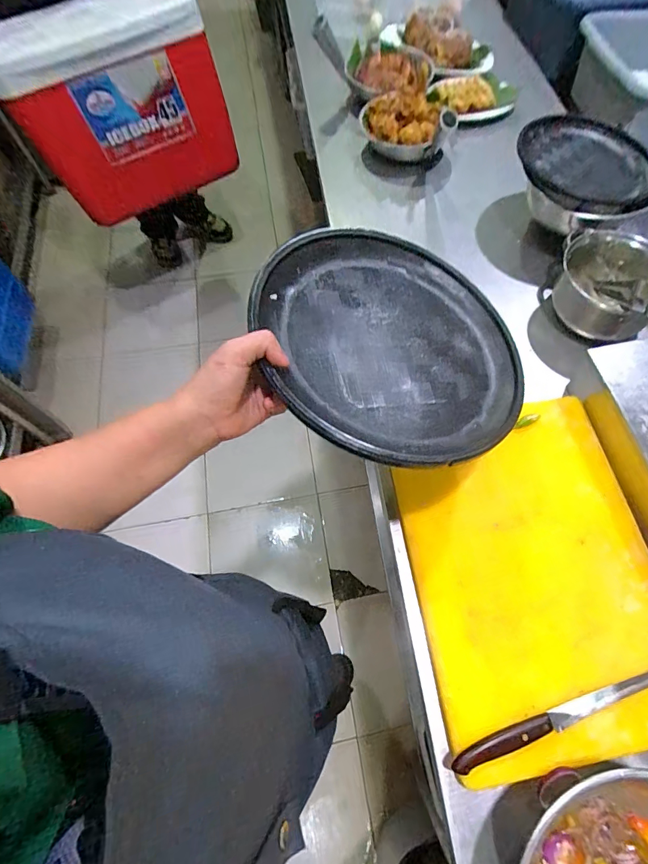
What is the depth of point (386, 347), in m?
0.422
